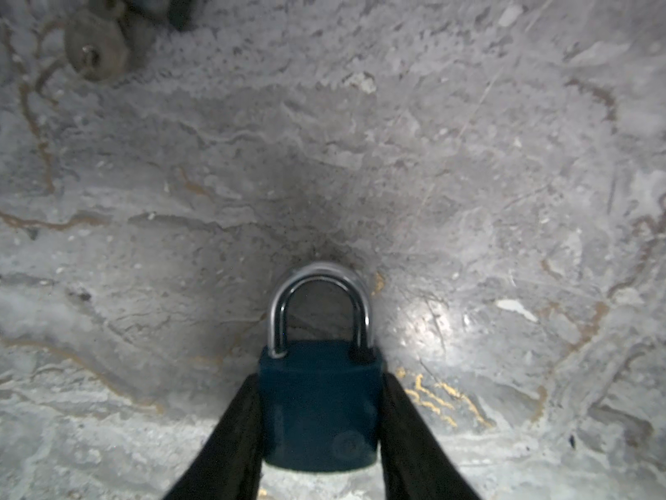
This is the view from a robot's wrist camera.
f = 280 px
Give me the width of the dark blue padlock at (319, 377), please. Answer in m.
About 0.036 m, judging by the image.

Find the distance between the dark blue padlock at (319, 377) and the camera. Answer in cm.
The depth is 8.0 cm.

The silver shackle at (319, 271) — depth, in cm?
That's 8.3 cm.

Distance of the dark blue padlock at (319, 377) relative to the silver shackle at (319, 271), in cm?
My estimate is 2.8 cm.

